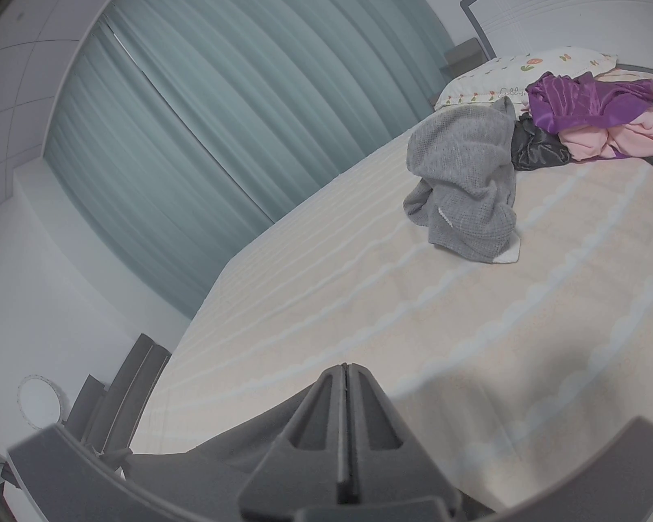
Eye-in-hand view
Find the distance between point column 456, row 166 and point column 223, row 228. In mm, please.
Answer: It's about 1666 mm.
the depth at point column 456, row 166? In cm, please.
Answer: Approximately 19.2 cm.
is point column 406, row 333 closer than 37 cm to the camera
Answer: Yep.
